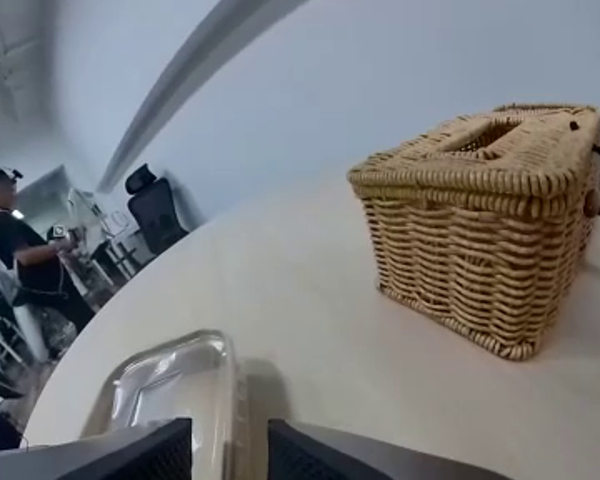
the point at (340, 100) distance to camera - 1.0 metres
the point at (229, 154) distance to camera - 1.5 metres
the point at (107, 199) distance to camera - 3.1 metres
